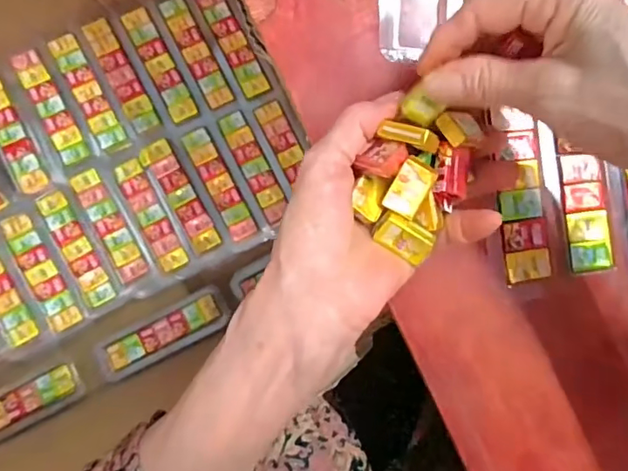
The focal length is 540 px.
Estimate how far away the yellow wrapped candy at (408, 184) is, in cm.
24.7
